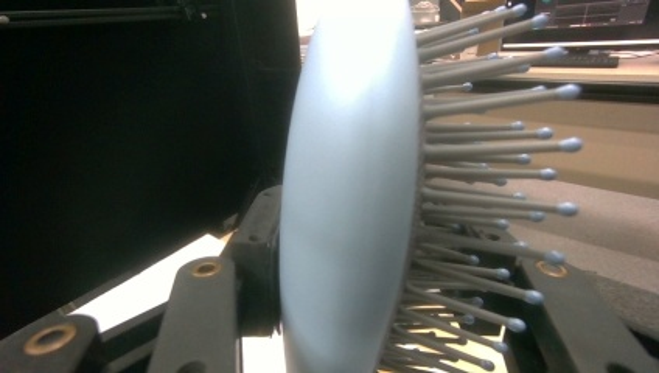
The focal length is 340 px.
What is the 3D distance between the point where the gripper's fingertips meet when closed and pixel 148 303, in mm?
453

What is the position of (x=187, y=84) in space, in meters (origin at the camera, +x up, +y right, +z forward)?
(0.375, -0.522, 1.242)

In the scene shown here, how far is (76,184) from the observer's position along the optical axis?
1.029m

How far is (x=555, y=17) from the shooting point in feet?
4.508

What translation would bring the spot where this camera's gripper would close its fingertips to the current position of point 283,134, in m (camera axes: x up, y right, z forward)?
(0.229, -0.203, 1.341)

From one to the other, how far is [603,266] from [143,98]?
6.121 ft

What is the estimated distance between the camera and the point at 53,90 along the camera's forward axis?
0.938 metres

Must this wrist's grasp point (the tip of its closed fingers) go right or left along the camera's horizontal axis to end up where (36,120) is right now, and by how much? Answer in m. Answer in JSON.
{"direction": "left", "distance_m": 0.809}

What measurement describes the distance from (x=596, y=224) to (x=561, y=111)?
2.322ft

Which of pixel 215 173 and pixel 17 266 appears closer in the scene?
pixel 17 266

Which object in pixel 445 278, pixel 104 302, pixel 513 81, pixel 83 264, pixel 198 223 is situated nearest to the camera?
pixel 445 278

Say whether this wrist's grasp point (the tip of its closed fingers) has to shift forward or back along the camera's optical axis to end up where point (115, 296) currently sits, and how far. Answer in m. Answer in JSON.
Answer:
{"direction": "forward", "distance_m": 0.362}

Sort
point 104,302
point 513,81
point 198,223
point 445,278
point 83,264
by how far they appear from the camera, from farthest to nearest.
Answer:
point 198,223 > point 83,264 > point 513,81 > point 104,302 > point 445,278

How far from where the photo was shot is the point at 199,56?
1255mm

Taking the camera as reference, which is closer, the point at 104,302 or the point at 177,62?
the point at 104,302

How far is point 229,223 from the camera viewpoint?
1.584 m

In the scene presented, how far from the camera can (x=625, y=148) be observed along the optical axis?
120.4 centimetres

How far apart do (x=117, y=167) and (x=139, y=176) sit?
0.080 metres

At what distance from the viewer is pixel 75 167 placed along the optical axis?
1.013m

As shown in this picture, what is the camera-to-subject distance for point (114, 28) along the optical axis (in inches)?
40.50

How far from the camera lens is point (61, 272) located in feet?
3.458

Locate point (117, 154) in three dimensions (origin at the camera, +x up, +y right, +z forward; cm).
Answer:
(10.4, -69.7, 110.6)

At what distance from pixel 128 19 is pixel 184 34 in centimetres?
19.3

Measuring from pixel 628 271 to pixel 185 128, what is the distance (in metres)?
1.821

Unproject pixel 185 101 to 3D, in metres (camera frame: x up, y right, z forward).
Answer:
(0.315, -0.533, 1.254)

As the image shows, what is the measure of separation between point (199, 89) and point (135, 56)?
243 millimetres
